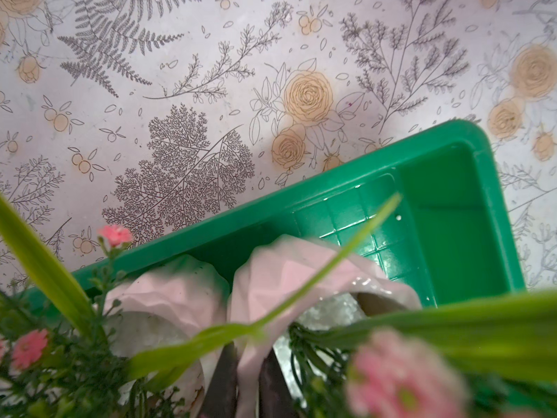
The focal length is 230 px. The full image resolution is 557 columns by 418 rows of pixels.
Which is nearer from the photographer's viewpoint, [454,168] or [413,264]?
[454,168]

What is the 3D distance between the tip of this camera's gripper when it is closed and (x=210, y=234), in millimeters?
64

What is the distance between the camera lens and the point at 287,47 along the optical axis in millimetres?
186

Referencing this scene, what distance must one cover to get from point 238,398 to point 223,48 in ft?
0.676

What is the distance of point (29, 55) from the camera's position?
160 mm

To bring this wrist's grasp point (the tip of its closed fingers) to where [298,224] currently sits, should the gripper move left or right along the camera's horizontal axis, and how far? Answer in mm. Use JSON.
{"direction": "right", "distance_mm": 26}

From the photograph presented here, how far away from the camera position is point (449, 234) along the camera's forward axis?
6.57 inches

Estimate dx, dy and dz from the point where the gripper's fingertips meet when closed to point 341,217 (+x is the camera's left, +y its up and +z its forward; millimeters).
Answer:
(-60, 47, 100)

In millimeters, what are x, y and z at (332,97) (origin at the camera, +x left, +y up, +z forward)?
(-41, 81, 193)

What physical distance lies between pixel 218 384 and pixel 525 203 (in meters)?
0.270

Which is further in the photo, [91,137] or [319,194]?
[91,137]

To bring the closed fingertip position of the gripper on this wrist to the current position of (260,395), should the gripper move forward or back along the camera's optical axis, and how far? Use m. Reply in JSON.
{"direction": "back", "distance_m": 0.019}

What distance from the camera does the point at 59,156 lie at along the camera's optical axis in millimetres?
165

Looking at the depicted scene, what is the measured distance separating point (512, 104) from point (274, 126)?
191 millimetres

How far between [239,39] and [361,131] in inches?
4.58

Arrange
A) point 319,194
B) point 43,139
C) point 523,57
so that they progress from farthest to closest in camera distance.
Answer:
1. point 523,57
2. point 43,139
3. point 319,194

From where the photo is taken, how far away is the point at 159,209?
0.177m

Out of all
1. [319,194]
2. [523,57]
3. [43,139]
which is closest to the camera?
[319,194]

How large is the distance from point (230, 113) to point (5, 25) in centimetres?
18.1

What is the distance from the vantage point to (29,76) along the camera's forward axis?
160 mm

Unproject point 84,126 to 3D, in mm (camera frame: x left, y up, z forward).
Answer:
(152, 61, 167)

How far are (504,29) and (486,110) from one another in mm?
58

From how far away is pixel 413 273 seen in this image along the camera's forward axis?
0.201 meters

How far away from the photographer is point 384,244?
19.6 centimetres

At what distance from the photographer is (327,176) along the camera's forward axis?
0.141m

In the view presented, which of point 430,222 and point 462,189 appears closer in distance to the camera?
point 462,189

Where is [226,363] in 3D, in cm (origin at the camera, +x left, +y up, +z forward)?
(1.8, -4.9, 7.6)
